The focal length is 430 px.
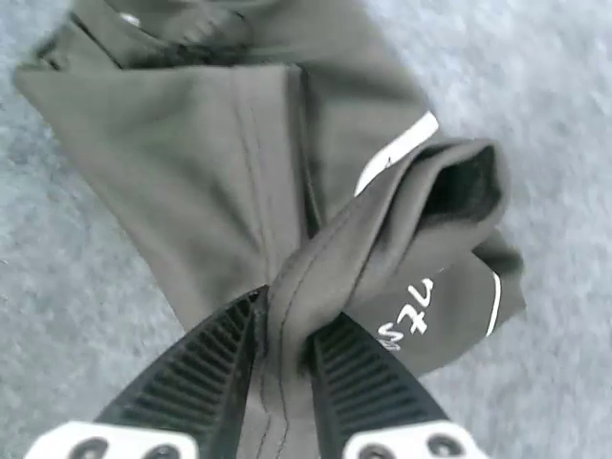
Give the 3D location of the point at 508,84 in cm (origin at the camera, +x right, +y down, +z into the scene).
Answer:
(8.2, -6.2, 18.4)

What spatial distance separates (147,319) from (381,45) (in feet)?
0.51

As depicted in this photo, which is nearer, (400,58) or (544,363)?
(400,58)

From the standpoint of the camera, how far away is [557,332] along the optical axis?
0.21 m

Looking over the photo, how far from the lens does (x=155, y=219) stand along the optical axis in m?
0.17

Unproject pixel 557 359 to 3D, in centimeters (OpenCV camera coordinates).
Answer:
(12.3, 6.5, 21.9)

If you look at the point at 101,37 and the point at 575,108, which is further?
the point at 575,108

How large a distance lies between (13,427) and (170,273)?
0.12 metres

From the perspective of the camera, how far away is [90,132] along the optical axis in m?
0.16

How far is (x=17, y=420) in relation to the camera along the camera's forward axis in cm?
20.4

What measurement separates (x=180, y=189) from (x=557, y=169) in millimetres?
163

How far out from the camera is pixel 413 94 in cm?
17.7

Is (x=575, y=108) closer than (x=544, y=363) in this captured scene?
Yes

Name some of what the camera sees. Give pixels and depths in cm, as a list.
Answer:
- olive shirt (191, 163): 16.3 cm

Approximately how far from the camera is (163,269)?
0.17 metres

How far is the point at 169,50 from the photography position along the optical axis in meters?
0.16

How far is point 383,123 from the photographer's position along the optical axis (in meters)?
0.17

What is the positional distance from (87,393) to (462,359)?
0.18 meters
